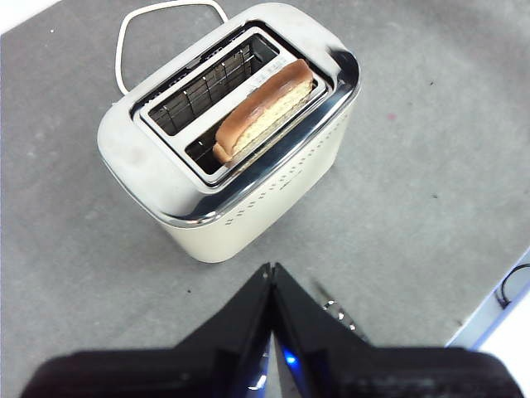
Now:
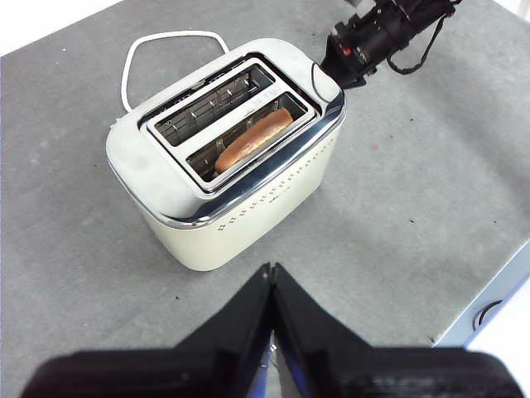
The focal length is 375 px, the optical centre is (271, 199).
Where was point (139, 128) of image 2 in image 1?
[132, 117]
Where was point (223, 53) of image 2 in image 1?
[221, 23]
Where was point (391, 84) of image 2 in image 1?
[407, 44]
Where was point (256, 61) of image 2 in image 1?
[256, 31]
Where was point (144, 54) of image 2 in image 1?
[137, 29]
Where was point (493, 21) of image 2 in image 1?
out of view
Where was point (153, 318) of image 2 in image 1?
[166, 313]
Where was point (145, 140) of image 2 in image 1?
[139, 130]
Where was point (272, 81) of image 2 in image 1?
[276, 53]
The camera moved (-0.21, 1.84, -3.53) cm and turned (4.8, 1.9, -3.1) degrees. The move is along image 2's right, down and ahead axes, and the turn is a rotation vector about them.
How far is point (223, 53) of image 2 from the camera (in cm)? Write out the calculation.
In image 1: (221, 23)
Lens distortion: small
Corrected for the turn = (221, 23) rotated by (-4.8, -1.9, 3.1) degrees = (219, 57)
Shift in x = 219 - 223 = -4 px, too small to triangulate
Estimated depth ≈ 67.7 cm
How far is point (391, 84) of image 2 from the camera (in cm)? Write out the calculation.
In image 1: (407, 44)
Lens distortion: small
Corrected for the turn = (407, 44) rotated by (-4.8, -1.9, 3.1) degrees = (396, 88)
Shift in x = 396 - 391 = 5 px, too small to triangulate
Estimated depth ≈ 66.5 cm
